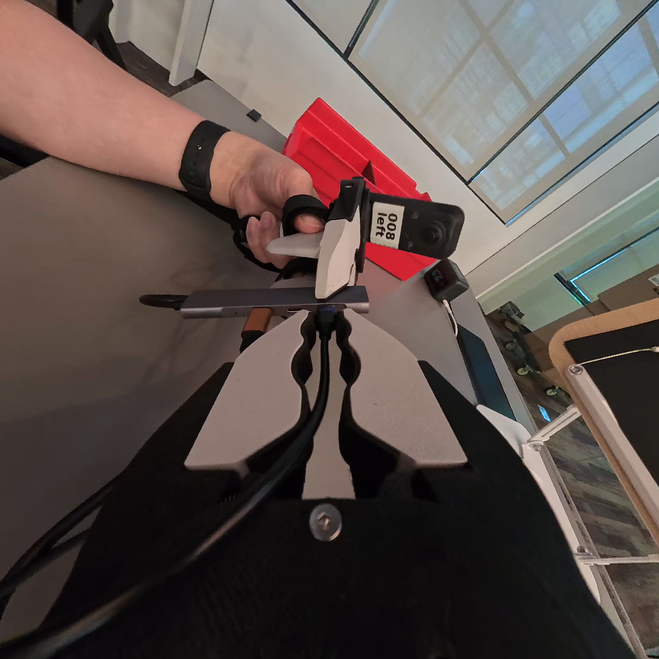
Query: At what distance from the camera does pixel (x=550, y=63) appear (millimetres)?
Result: 2122 mm
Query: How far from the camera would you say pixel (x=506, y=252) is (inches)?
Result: 123.5 in
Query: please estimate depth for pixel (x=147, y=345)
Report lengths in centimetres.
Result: 19.5 cm
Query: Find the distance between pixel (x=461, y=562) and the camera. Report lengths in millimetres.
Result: 45 mm
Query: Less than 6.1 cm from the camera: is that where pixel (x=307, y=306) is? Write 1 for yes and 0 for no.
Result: 0
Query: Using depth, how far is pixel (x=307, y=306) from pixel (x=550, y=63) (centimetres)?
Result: 330.5 cm
